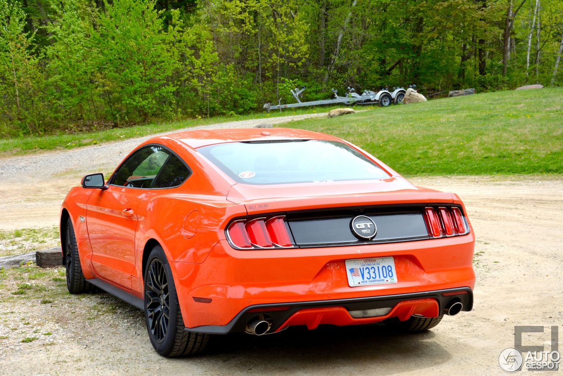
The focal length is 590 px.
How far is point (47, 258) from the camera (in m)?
7.188
